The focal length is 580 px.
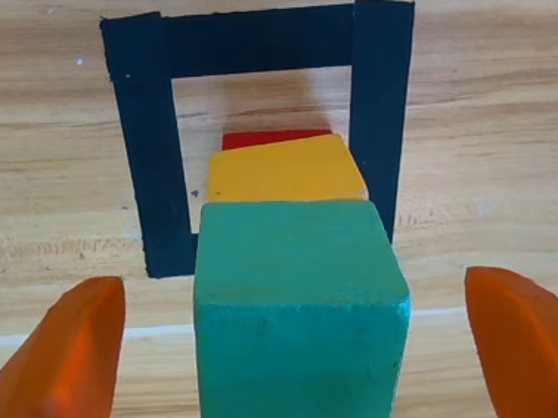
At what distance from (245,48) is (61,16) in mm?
60

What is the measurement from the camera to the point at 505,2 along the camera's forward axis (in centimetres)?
19.8

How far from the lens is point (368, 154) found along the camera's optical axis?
0.221 m

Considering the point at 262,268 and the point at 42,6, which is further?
the point at 42,6

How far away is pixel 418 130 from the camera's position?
218mm

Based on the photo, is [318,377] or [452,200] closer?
[318,377]

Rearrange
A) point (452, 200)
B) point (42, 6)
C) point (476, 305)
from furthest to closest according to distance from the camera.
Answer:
point (452, 200) > point (42, 6) > point (476, 305)

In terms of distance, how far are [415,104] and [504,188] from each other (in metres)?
0.053

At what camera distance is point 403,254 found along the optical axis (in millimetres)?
244

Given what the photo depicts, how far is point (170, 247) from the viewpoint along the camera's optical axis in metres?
0.235

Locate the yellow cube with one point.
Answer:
[287, 172]

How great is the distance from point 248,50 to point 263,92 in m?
0.015

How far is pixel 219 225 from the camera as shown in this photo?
127mm

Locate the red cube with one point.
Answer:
(275,138)

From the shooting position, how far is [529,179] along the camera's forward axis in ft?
0.757

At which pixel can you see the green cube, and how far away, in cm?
[298,312], 10.4 cm

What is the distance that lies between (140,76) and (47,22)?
33mm

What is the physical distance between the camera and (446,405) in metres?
0.291

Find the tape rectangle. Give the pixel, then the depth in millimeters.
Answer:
(254,46), 200 millimeters

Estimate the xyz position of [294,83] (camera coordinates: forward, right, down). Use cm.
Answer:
(20.7, 0.5, -4.3)

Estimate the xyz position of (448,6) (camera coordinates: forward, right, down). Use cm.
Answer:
(19.8, 5.5, -6.6)
